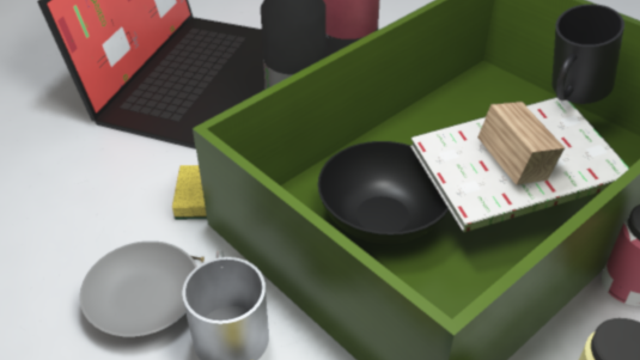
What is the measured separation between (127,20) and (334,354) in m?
0.680

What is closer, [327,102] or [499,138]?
[499,138]

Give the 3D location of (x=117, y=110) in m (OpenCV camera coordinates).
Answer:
(-0.332, -0.114, 1.130)

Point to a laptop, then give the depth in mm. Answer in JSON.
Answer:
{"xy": [148, 42], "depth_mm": 1225}

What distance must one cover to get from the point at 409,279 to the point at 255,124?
27.7 cm

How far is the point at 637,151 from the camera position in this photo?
1065mm

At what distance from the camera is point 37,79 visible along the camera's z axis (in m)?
1.218

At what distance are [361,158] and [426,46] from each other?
22.7cm

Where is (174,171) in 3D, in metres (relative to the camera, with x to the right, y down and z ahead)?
(-0.219, -0.013, 1.039)

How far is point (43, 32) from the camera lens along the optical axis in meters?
1.335

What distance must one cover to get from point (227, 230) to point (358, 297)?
250mm

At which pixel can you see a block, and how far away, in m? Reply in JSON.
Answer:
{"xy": [520, 142], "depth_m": 0.856}

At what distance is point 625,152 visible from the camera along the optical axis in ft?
3.488

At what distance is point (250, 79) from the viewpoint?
3.910 feet

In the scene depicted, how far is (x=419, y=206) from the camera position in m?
0.969

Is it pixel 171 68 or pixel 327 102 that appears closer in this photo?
pixel 327 102

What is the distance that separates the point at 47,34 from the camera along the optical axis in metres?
1.331

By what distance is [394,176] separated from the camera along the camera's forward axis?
998mm

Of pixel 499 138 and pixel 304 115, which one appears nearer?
pixel 499 138

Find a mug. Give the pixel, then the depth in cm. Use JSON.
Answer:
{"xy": [586, 62], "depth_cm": 92.1}
